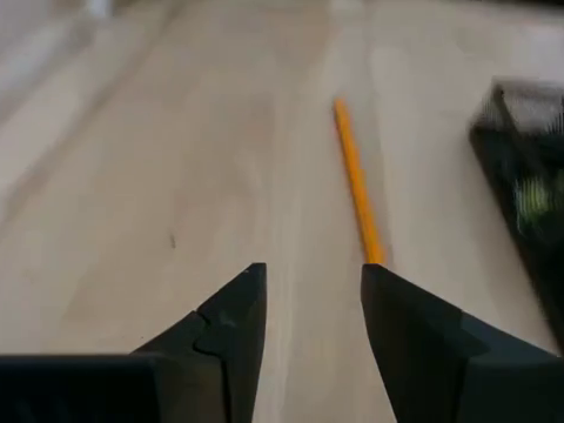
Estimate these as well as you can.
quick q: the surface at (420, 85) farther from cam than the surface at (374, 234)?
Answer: Yes
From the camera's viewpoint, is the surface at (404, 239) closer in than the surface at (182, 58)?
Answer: Yes
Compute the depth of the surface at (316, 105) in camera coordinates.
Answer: Around 28.2cm
